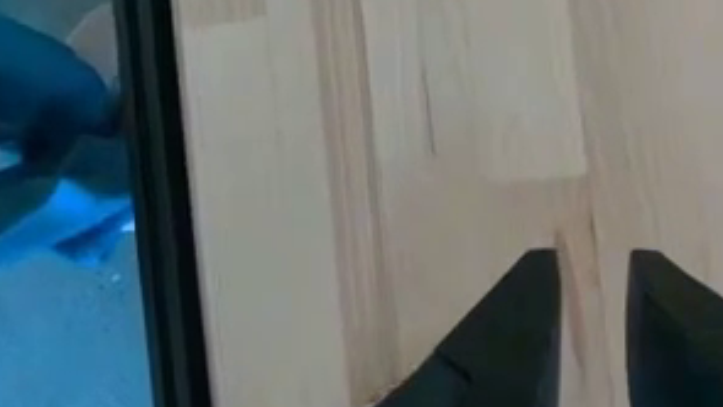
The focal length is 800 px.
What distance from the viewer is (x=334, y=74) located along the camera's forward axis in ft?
1.22

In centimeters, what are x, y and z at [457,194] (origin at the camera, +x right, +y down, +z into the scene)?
(4.4, -0.4, 35.3)

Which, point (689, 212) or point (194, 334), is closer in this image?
point (689, 212)

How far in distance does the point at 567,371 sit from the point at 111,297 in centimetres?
114.7

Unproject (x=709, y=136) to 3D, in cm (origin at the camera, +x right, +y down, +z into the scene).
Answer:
(14.6, -2.8, 31.2)

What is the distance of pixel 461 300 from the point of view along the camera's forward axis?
14.03 inches

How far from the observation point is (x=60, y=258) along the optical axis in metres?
1.41

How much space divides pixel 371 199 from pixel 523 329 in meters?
0.29

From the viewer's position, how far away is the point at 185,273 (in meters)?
0.41

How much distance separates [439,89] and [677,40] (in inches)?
4.19

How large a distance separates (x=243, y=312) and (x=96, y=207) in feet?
2.51

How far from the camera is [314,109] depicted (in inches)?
14.77

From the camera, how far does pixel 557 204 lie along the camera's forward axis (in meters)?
0.34

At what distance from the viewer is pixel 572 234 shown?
0.34 metres

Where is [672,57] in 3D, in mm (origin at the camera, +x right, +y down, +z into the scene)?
(131, -61, 315)

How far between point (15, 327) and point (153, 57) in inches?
46.22

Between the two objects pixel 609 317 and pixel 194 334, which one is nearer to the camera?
pixel 609 317

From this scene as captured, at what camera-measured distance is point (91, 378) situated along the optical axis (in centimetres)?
140.8

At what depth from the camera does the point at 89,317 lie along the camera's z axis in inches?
55.11

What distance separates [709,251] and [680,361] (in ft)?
0.85
